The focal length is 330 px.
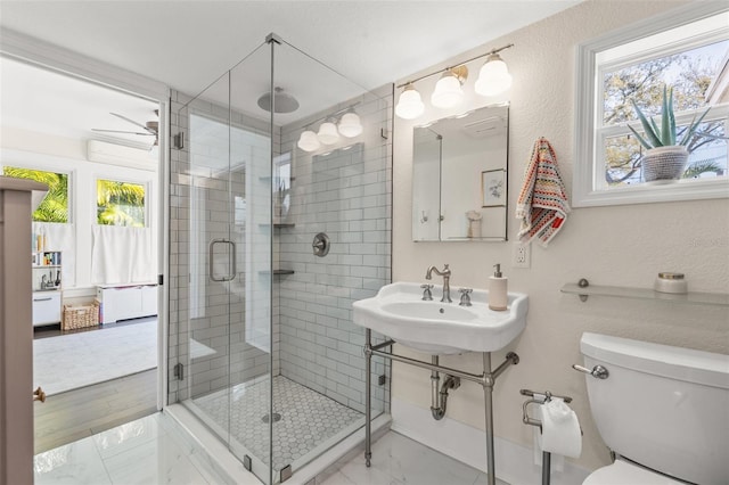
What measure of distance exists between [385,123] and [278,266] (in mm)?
1172

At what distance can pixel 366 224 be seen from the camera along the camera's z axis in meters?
2.15

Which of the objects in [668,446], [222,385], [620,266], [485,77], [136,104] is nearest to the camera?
[668,446]

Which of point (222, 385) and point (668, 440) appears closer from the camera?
point (668, 440)

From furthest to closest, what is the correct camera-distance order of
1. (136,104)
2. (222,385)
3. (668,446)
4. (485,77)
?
(136,104), (222,385), (485,77), (668,446)

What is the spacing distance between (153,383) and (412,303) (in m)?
2.41

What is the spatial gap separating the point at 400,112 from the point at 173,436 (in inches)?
96.0

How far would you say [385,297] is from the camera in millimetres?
1995

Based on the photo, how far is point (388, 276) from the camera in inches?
86.1

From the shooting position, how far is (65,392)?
2.54m

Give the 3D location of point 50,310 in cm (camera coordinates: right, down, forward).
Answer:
(-401, 87, 416)

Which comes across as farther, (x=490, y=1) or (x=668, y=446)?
(x=490, y=1)

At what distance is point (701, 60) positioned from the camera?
134 centimetres

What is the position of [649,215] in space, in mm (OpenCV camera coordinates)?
(1174, -110, 1340)

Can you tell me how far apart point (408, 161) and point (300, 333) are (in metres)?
1.31

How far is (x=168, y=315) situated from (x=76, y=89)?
7.09ft

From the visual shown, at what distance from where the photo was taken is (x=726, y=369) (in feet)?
3.39

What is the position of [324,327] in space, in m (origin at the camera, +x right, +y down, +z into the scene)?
(-0.27, 0.57, 2.18)

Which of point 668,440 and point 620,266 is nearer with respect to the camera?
point 668,440

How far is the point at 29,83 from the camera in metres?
2.68

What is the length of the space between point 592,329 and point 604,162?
30.1 inches

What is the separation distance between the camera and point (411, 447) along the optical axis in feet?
6.34

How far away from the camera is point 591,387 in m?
1.28
